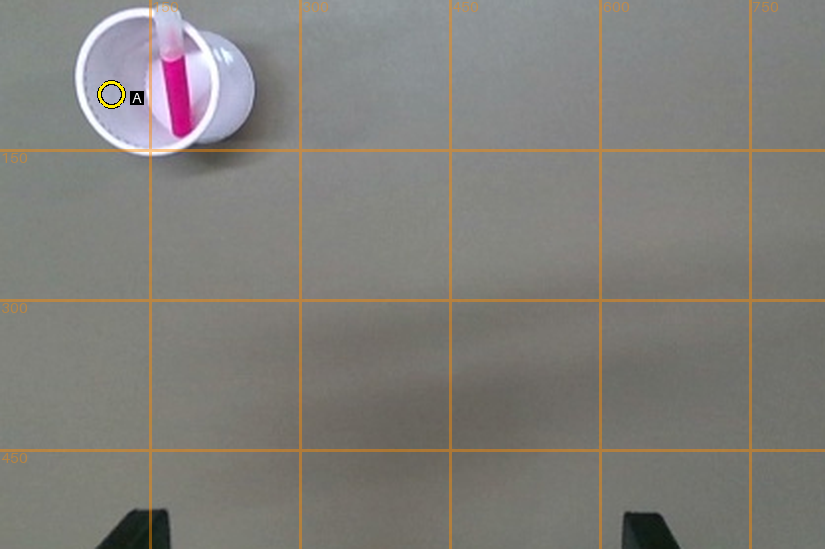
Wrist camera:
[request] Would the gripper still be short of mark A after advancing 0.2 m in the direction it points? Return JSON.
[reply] {"estimate": true}
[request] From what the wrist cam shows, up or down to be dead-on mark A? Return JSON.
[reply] {"estimate": "up"}
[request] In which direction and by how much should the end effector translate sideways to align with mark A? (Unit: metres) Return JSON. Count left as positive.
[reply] {"left_m": 0.217}
